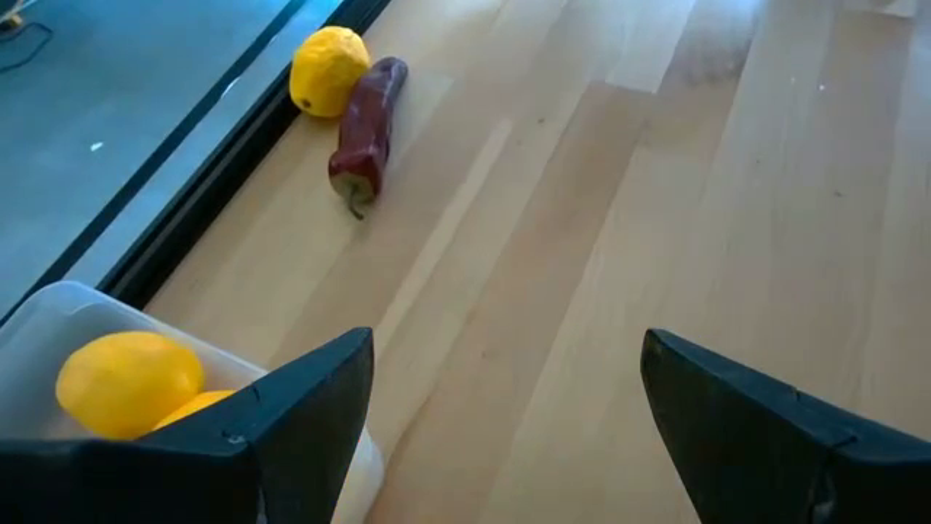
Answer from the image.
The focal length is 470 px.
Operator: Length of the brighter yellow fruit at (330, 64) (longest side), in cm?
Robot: 6.5 cm
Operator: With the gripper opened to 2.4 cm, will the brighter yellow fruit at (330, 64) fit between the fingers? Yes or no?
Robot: no
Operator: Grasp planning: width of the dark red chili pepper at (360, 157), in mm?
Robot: 32 mm
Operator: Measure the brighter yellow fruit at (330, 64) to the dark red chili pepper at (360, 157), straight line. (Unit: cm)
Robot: 8.2 cm
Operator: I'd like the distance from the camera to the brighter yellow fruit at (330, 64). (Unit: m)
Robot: 0.317 m
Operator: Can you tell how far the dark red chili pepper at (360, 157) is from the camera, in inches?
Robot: 11.2 in
